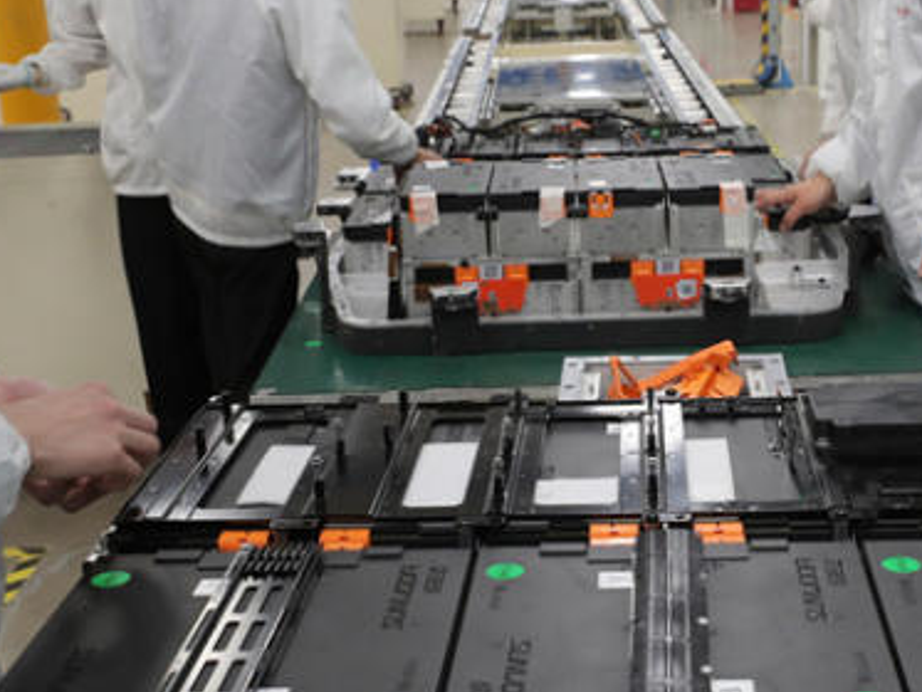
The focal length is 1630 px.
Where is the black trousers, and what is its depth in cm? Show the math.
Location: (164, 312)
Edges: (144, 196), (176, 438)
Size in the image = sqrt((176 - 144)**2 + (438 - 196)**2) = 244 px
Real size ~ 45.4 cm
Distance from the camera = focal length * real size / size in the image = 1630 * 45.4 / 244 = 303.3 cm
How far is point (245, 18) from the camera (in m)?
2.653
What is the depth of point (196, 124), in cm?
270.4
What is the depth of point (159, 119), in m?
2.726
